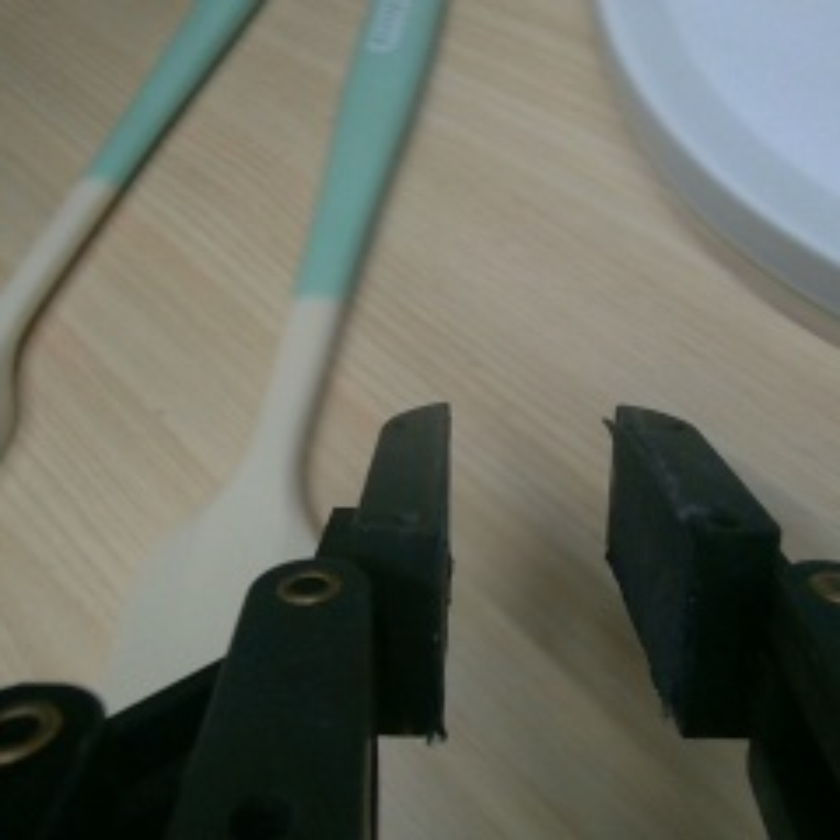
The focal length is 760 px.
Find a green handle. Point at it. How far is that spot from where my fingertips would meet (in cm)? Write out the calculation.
Where the fingertips would meet: pixel (527, 463), depth ≈ 11.2 cm
Green handle: pixel (393, 43), depth ≈ 16.2 cm
Ahead = object depth - fingertip depth = 16.2 - 11.2 = 5.0 cm
Right of the fingertips ≈ -2.5 cm
Down from the fingertips ≈ -8.7 cm
Distance = √(ahead² + right² + down²) = √(5.0² + (-2.5)² + (-8.7)²) = 10.3 cm
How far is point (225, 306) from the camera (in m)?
0.16
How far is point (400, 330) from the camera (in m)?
0.15
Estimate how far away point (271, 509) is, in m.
0.14
